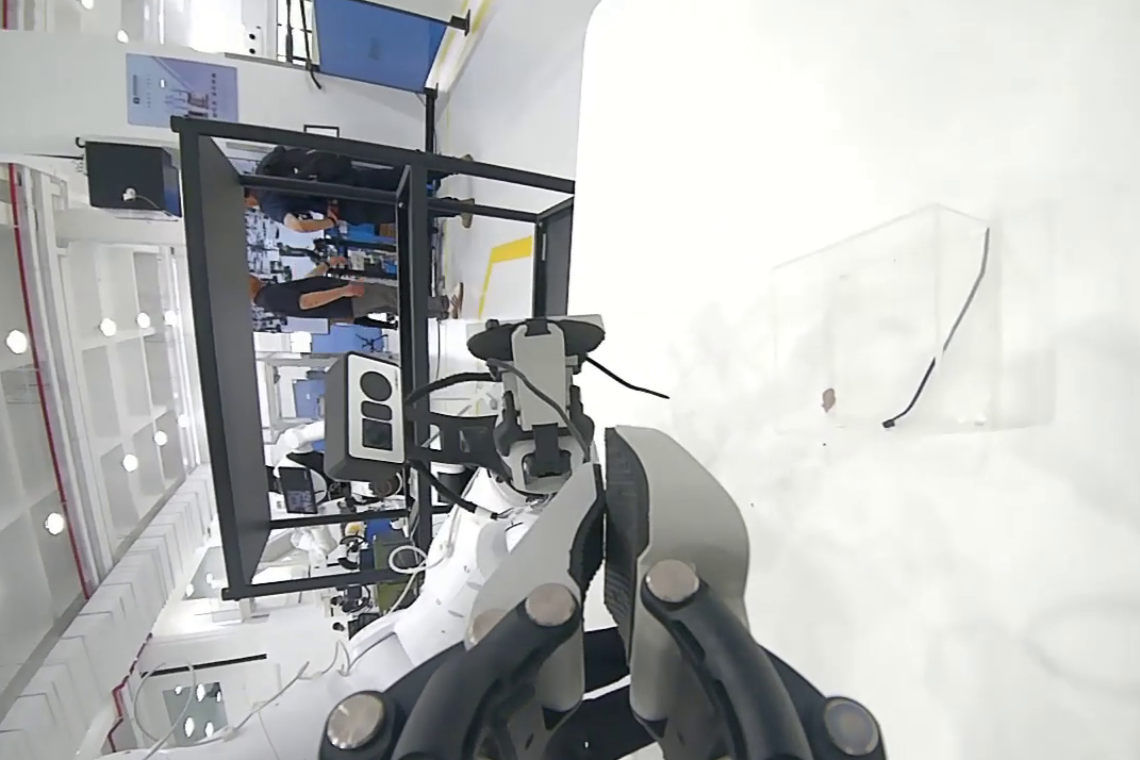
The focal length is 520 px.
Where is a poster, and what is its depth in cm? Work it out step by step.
Position in the image: (161, 85)
Endpoints: (128, 90), (236, 90)
Span in the image = 236 − 128 = 108 px
Real span ≈ 64.2 cm
Depth = focal length × real span / span in the image = 520 × 64.2 / 108 = 309.1 cm
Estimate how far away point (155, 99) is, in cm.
306.6
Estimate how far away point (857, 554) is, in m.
0.290
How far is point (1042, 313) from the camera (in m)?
0.201
